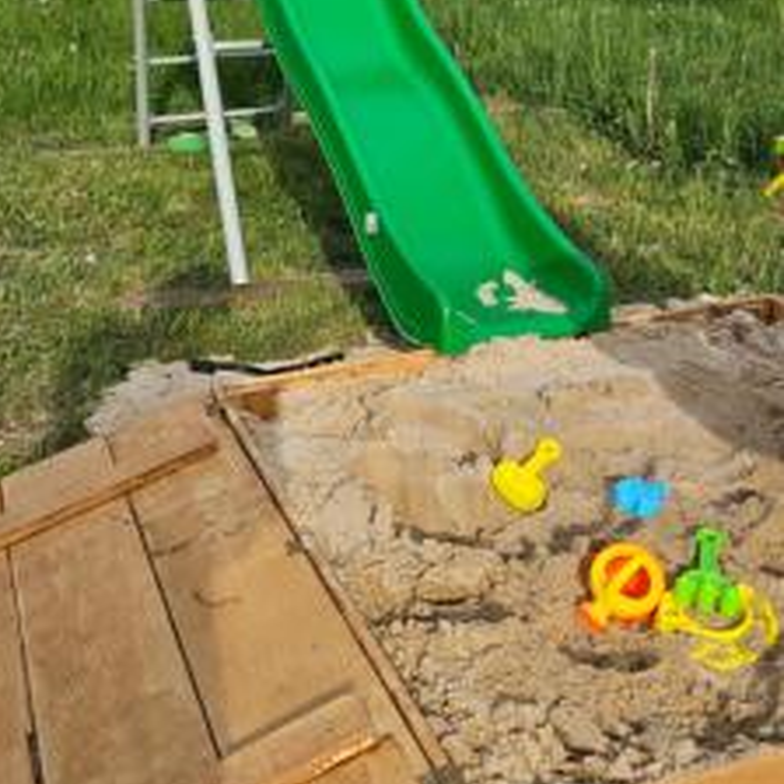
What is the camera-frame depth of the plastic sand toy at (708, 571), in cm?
244.3
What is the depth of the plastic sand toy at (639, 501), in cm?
276.6
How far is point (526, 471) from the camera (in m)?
2.777
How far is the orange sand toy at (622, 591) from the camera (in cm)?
243.9
